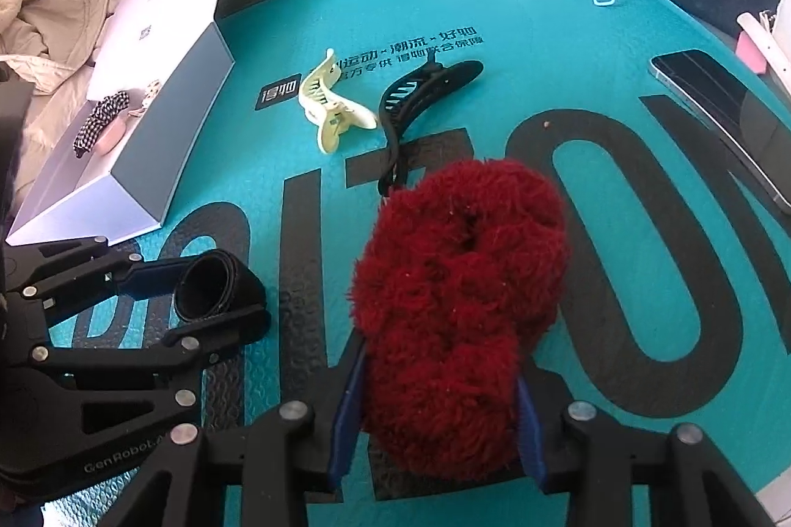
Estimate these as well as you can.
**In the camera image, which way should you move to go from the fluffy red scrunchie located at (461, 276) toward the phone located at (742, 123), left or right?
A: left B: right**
B: right

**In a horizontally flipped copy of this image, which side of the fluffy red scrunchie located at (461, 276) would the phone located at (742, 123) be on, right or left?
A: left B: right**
A: left

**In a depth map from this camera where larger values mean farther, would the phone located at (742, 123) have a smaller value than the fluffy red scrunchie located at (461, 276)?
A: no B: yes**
A: no

